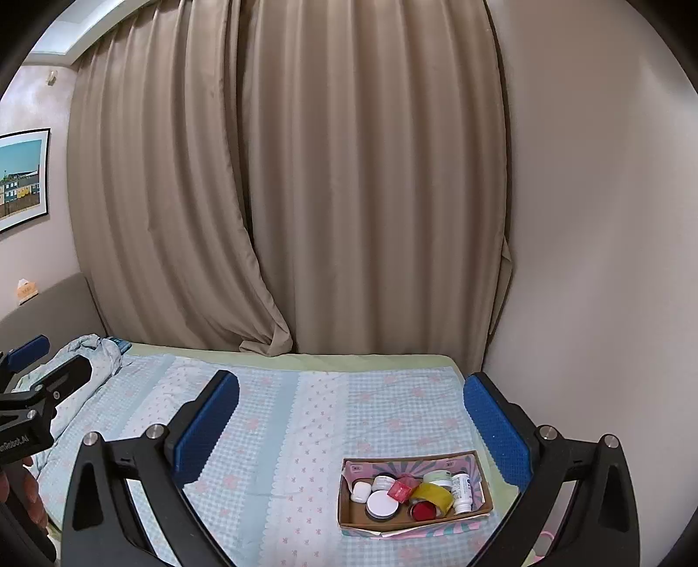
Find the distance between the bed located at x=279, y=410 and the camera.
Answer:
It's about 79.1 cm away.
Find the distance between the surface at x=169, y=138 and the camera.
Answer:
It's about 74.0 cm away.
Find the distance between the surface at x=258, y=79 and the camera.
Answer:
It's about 67.8 cm away.
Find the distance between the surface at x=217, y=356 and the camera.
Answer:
It's about 105.8 cm away.
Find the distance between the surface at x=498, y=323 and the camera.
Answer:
It's about 92.9 cm away.
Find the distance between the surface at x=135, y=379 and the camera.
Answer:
It's about 85.1 cm away.
